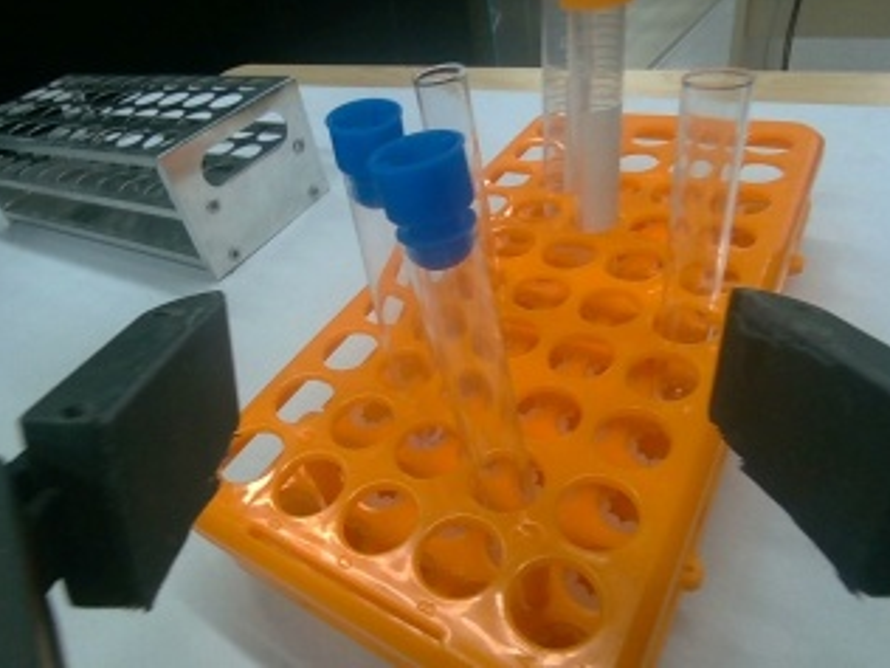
- Give me a length estimate for the tube @ [713, 97].
[A] 0.03 m [B] 0.07 m [C] 0.11 m [D] 0.05 m
- [B] 0.07 m
- how far is the tube @ [713, 97] from the orange rack @ [463, 584] in real life
[A] 0.03 m [B] 0.06 m [C] 0.01 m [D] 0.12 m
- [D] 0.12 m
